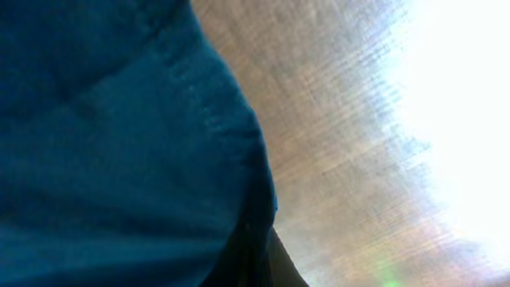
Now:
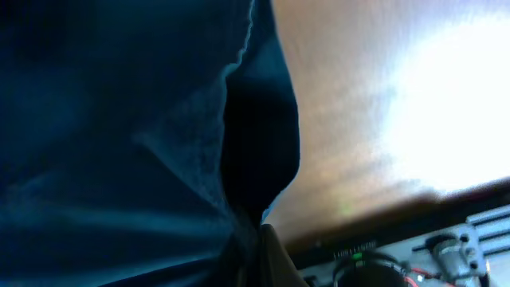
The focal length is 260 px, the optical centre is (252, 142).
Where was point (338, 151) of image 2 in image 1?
[377, 236]
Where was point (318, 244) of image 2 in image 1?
out of view
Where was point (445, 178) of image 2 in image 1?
out of view
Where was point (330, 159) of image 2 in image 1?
[361, 251]
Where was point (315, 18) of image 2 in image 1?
out of view
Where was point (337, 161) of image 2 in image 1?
[378, 253]
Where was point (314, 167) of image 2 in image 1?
[330, 268]
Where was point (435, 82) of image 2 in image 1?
out of view
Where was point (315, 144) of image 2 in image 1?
[326, 231]
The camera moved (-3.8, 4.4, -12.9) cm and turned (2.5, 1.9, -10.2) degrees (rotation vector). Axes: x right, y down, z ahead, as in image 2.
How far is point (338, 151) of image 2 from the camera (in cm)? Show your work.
In image 1: (377, 236)
Lens distortion: small
With the camera's turn undone = (377, 236) rotated by (-2.5, -1.9, 10.2) degrees = (349, 268)
Shift in y = 268 - 151 = 117 px
Pixels from centre = 268 - 142 = 126 px
Depth = (focal length * move down - pixels from centre * move ahead) / shift = (260 * 4.4 - 126 * (-12.9)) / 117 = (1144 - (-1625.4)) / 117 = 2769.4 / 117 = 23.7 cm
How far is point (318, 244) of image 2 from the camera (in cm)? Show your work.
In image 1: out of view, so can't triangulate
Depth ≈ 28.1 cm
